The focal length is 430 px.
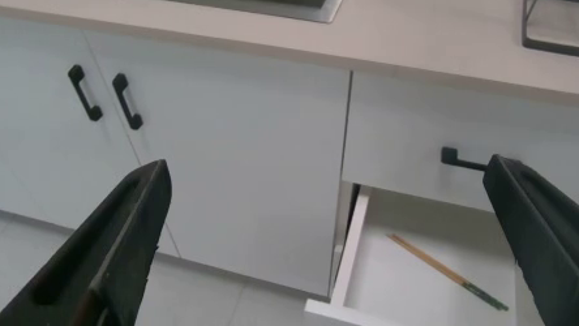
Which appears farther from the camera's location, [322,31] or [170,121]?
[170,121]

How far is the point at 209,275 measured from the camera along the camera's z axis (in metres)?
1.12

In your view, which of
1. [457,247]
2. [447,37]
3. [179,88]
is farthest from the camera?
[457,247]

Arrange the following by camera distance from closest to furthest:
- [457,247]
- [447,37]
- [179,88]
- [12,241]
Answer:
[447,37] → [179,88] → [457,247] → [12,241]

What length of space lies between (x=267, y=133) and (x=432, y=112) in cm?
23.7

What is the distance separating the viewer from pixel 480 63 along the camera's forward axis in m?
0.50

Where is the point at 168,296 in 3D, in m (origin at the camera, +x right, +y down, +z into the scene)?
(-0.309, 0.341, 1.088)

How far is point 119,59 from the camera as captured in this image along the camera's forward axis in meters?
0.63

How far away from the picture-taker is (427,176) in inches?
24.51

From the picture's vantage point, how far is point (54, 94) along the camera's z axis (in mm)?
726

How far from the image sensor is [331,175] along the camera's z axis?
680mm

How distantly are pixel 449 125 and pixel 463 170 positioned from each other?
0.268ft

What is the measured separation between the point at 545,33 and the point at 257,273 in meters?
0.71

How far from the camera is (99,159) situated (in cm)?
82.5

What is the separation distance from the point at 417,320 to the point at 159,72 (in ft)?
1.84

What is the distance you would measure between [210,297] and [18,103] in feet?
2.00

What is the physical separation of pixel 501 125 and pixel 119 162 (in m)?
0.64

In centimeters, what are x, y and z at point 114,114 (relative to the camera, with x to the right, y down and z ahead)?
(-28.8, -7.9, 71.9)

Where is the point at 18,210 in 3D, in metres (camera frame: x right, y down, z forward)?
(-0.673, 0.119, 1.078)

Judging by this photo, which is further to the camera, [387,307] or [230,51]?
[387,307]

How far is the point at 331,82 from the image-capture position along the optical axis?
21.74 inches

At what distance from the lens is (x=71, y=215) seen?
1021 mm

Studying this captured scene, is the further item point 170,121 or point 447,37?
point 170,121
